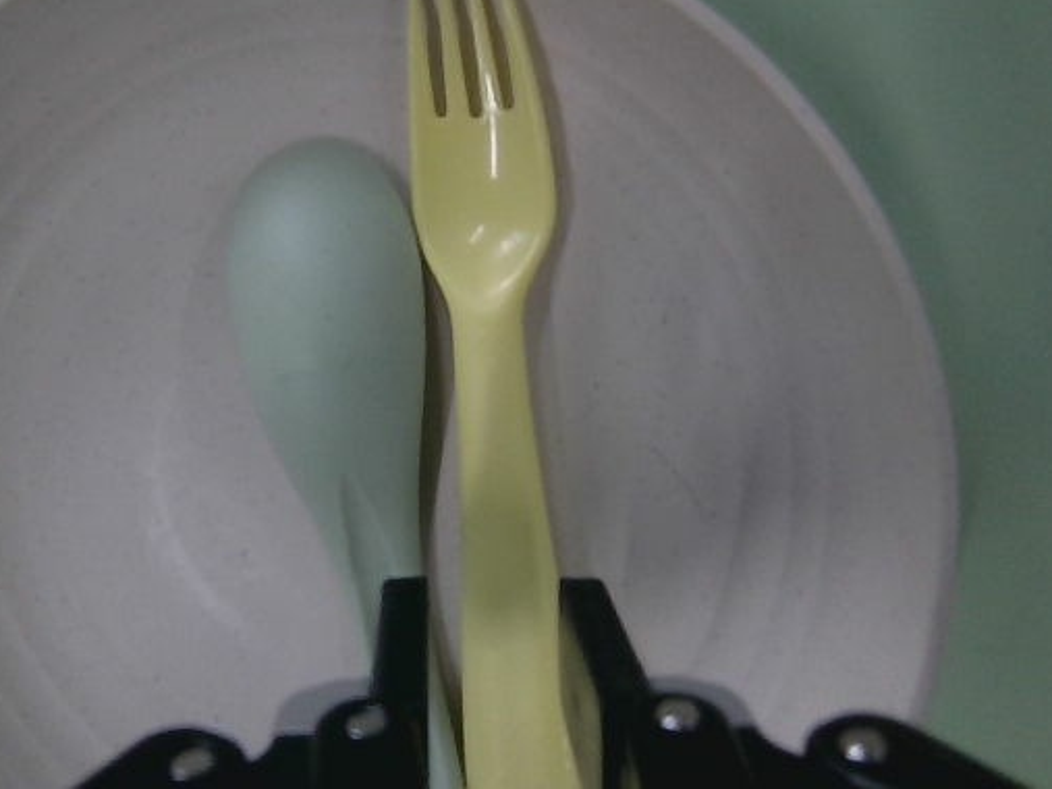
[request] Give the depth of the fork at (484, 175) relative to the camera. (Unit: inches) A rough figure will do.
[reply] 7 in
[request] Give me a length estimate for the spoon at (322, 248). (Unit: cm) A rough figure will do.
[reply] 8 cm
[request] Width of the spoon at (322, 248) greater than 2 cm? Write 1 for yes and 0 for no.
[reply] 1
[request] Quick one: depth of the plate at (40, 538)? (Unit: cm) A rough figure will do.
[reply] 18 cm
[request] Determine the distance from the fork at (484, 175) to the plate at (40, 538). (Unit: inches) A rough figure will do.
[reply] 4 in
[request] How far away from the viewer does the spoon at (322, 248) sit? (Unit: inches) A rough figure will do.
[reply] 7 in
